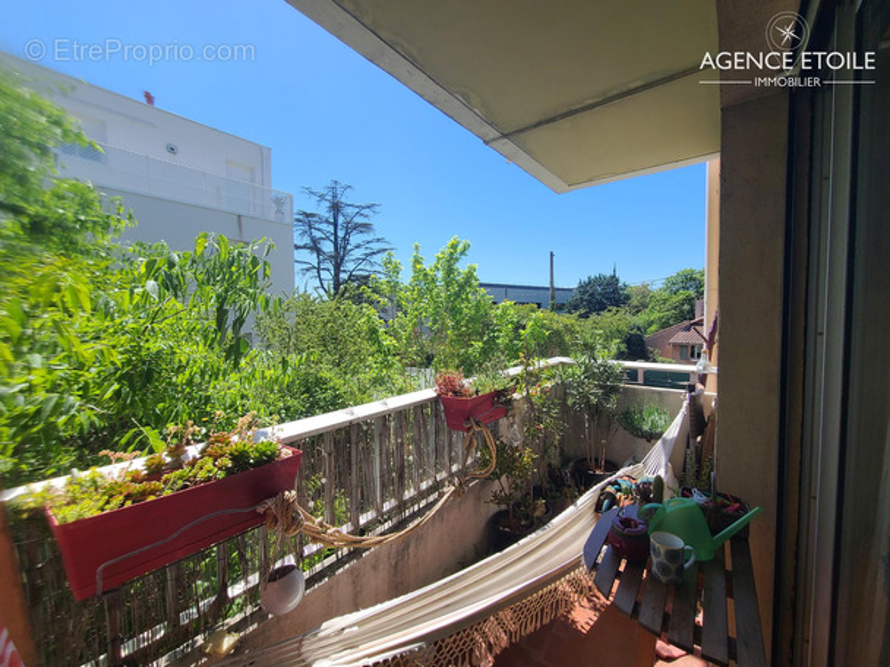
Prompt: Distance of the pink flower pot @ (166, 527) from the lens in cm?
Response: 86.7 centimeters

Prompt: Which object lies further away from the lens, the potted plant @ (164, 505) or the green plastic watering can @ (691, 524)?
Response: the green plastic watering can

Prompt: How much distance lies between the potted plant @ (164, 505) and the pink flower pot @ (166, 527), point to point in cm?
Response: 4.6 centimeters

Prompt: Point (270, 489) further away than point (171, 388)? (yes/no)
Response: no

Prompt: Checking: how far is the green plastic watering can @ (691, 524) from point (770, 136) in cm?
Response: 108.9 centimeters

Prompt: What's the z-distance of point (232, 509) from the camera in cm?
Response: 96.4 centimeters

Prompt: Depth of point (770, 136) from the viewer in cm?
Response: 125.1 centimeters

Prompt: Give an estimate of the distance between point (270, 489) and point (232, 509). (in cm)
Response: 8.9 centimeters

